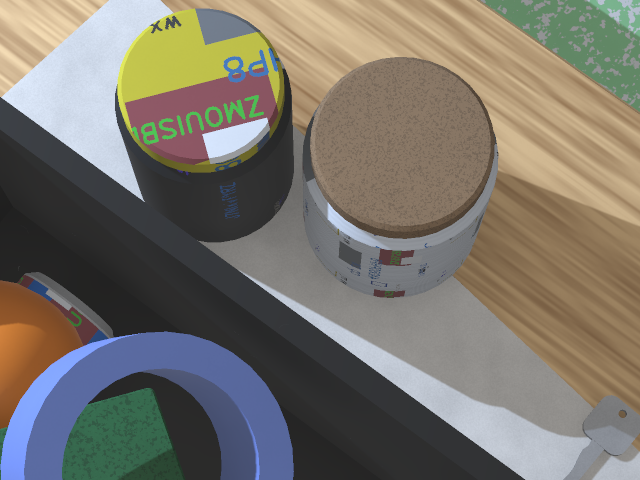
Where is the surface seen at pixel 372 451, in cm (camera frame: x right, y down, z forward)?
(2.3, 9.3, 73.1)

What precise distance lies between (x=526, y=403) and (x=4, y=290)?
261 millimetres

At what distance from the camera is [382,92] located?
0.722 m

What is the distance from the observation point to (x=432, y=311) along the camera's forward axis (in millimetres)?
812

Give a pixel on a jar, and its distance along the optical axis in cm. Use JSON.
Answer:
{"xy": [397, 176], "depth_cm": 71.1}

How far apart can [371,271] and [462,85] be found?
0.099 metres

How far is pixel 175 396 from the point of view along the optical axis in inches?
31.38

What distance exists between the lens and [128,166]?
32.73 inches

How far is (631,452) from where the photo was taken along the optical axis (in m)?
0.794

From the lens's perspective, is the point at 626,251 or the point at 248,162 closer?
the point at 248,162

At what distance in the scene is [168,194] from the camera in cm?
75.1

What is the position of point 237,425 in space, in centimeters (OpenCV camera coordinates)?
(-3.2, 7.2, 64.7)

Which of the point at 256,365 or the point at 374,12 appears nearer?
the point at 256,365

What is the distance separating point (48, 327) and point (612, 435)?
0.279 m

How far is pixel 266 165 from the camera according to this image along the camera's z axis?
0.735 m

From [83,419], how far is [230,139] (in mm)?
134

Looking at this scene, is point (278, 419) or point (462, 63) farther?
point (462, 63)

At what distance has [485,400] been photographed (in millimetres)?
800
